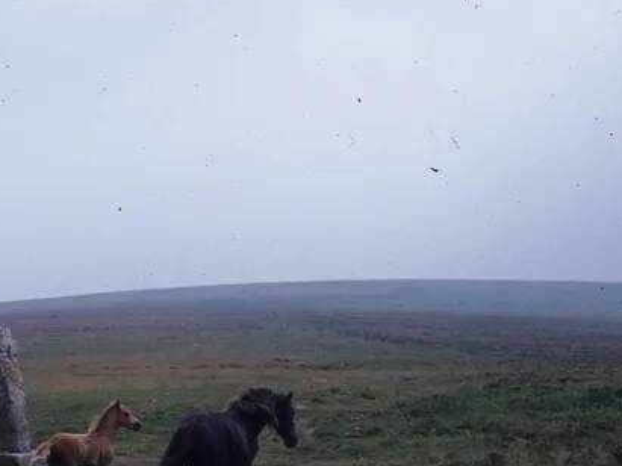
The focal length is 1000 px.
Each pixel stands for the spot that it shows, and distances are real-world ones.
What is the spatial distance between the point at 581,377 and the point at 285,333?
1212 inches

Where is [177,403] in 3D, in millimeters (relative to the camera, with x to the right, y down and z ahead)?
(-3397, 4350, 25227)

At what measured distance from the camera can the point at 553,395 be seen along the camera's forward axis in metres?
25.8

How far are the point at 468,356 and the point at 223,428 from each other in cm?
3227

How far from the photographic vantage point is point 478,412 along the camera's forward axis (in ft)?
75.9

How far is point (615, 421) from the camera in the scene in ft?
70.0

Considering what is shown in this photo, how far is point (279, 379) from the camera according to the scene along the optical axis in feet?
110

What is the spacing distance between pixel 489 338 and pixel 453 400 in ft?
111

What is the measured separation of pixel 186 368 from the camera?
37.9 meters

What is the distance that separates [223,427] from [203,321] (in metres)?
61.3

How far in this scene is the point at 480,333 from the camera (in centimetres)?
6268

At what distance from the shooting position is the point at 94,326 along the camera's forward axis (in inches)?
2804

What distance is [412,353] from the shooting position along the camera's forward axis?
150 ft

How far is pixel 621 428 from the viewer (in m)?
20.5

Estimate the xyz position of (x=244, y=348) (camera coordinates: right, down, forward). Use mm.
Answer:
(-3292, 5729, 49329)

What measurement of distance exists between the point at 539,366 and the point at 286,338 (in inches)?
874

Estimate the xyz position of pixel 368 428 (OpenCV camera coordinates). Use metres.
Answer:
(1.22, 4.16, 21.23)
